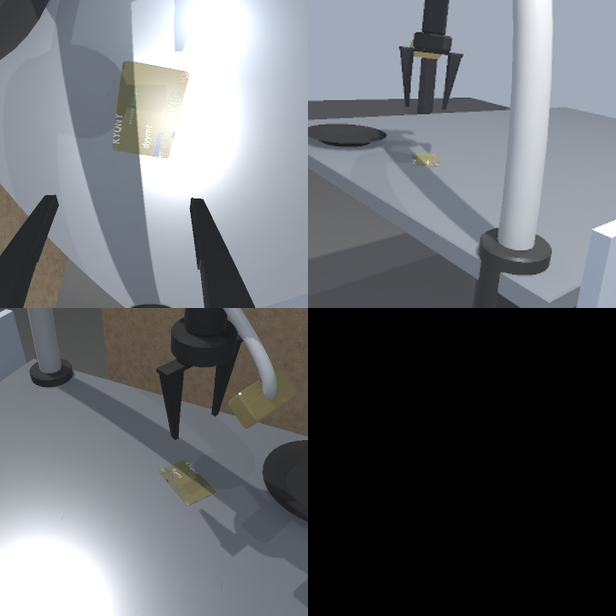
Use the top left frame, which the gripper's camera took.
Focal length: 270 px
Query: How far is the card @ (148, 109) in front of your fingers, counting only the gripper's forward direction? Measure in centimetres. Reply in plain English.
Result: The gripper's remaining advance to be level with the card @ (148, 109) is 10.8 cm.
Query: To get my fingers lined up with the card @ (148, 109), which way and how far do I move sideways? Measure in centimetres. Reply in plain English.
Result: Taken left-right from the claw, the card @ (148, 109) is located 1.2 cm to the right.
